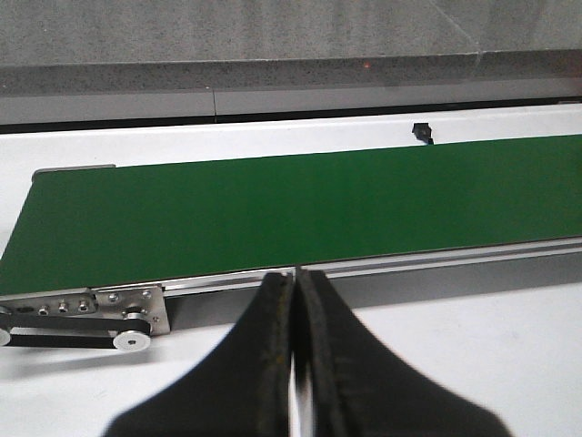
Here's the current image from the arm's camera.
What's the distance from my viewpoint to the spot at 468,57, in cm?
It's 62.4cm away.
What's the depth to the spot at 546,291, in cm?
Roughly 43.8cm.
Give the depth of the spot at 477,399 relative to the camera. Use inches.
It's roughly 14.2in from the lens.
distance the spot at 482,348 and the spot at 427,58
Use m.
Best guess: 0.391m.
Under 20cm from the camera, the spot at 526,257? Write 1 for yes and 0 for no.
0
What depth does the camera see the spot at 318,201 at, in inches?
16.7in from the camera.
